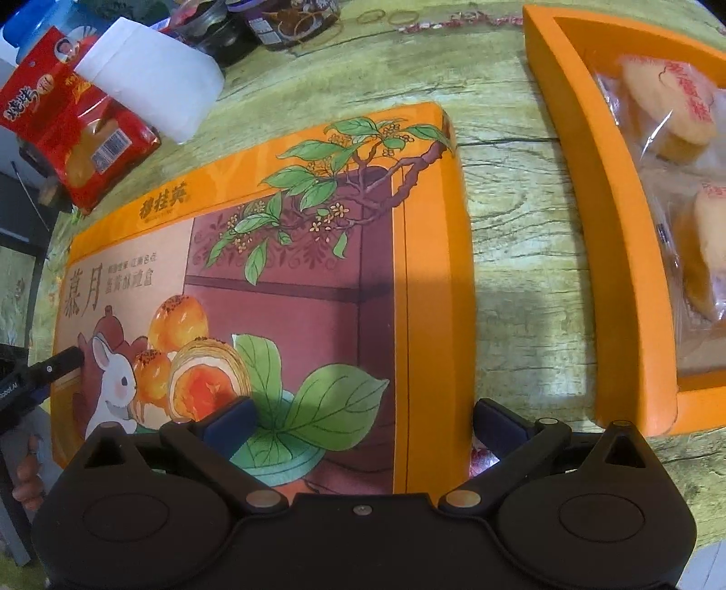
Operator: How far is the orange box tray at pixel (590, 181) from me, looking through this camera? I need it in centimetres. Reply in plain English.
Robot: The distance from the camera to the orange box tray at pixel (590, 181) is 12.1 centimetres.
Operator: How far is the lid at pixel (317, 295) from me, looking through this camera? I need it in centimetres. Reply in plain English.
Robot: The distance from the camera to the lid at pixel (317, 295) is 14.0 centimetres.
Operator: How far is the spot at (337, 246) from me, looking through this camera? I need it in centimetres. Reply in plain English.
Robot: The distance from the camera to the spot at (337, 246) is 14.1 centimetres.
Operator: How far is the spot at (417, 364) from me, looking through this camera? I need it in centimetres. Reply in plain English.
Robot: The distance from the camera to the spot at (417, 364) is 12.1 centimetres.
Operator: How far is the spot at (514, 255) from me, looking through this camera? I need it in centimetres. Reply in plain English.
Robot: The distance from the camera to the spot at (514, 255) is 16.0 centimetres.
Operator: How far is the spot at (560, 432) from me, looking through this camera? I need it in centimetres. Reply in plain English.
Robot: The distance from the camera to the spot at (560, 432) is 7.8 centimetres.
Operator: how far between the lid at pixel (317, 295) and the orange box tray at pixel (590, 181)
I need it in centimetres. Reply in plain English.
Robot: A string stretched from the lid at pixel (317, 295) to the orange box tray at pixel (590, 181) would measure 13.5 centimetres.
